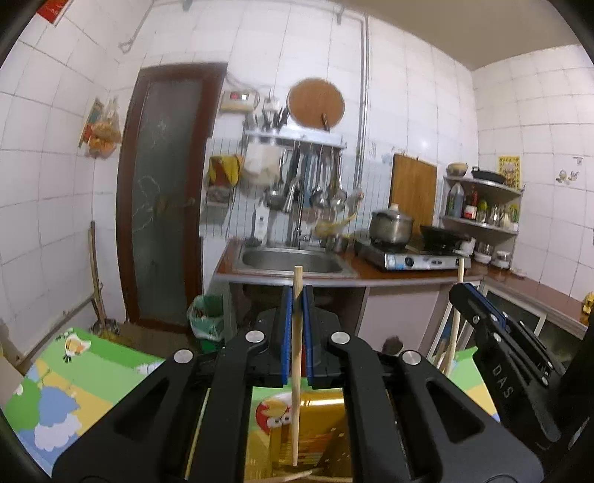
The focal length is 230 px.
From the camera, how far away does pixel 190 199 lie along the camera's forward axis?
1.267 m

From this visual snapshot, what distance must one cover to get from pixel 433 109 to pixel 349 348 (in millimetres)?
2066

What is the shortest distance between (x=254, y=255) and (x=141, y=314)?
112.7 cm

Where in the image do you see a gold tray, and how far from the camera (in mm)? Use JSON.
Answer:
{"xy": [323, 420], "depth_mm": 152}

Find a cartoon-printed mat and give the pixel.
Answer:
(56, 390)

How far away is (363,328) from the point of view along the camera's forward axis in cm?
99.8

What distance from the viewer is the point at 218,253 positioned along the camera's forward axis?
1.341m

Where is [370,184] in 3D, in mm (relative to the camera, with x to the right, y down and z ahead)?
(480, -342, 1430)

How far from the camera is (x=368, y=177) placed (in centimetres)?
142.0

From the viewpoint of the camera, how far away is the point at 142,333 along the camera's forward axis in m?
1.290

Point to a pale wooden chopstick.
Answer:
(296, 334)

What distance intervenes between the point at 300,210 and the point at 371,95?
97.1 centimetres

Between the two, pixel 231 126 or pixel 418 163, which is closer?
pixel 231 126

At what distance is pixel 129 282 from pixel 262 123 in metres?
1.388

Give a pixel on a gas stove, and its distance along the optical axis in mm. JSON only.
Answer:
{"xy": [416, 258], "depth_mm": 1027}

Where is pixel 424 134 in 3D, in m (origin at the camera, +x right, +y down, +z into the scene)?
(0.990, -0.793, 1.454)

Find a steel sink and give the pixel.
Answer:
(293, 262)

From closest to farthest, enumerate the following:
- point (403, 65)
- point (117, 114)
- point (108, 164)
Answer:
1. point (117, 114)
2. point (108, 164)
3. point (403, 65)

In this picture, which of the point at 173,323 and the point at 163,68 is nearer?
the point at 163,68

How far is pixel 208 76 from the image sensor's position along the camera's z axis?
111.5 cm

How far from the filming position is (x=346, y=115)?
1323 mm

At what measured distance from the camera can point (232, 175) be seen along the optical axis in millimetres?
1085

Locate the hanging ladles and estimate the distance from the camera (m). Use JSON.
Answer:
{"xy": [323, 186], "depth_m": 1.338}
